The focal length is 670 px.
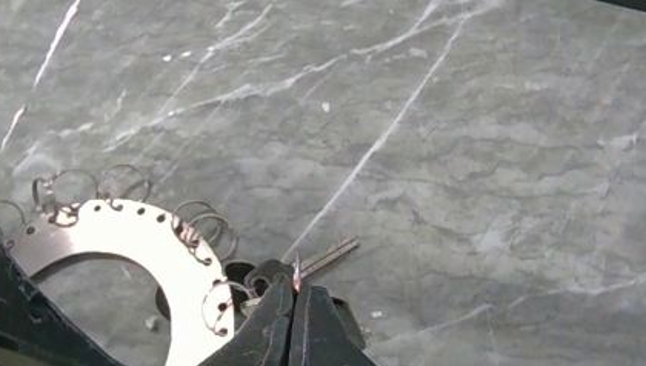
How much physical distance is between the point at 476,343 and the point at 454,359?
1.1cm

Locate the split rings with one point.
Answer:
(205, 229)

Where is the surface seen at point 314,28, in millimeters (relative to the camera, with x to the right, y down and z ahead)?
(-4, -81, 355)

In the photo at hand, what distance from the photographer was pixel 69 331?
0.20 m

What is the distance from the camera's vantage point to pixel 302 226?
0.993 ft

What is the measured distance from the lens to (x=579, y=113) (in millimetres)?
311

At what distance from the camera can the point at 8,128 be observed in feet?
1.16

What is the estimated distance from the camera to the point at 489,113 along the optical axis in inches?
12.49

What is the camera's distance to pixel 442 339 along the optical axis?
0.888 ft

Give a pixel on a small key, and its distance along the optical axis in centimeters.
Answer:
(326, 256), 29.4 centimeters

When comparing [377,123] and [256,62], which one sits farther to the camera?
[256,62]

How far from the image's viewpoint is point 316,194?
1.015 feet

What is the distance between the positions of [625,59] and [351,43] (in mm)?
133

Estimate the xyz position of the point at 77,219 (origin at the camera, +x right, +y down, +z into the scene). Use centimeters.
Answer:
(-11.8, 1.8, 32.0)

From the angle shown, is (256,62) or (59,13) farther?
(59,13)

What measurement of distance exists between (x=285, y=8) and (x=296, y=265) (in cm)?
14.8

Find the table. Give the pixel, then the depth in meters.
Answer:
(523, 160), 0.303 meters

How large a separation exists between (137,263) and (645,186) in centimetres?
22.8

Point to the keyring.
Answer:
(125, 229)

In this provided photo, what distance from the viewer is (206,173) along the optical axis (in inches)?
12.70

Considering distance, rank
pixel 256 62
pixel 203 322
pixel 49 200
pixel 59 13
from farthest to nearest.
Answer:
pixel 59 13, pixel 256 62, pixel 49 200, pixel 203 322
